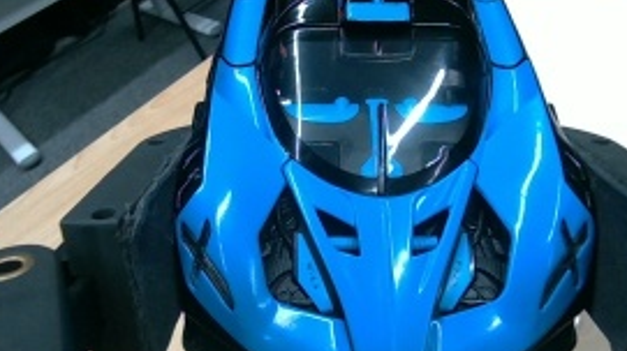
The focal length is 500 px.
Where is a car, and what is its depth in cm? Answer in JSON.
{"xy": [387, 229], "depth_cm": 7.8}
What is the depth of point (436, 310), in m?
0.075
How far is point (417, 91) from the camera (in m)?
0.086
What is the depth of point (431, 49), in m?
0.089
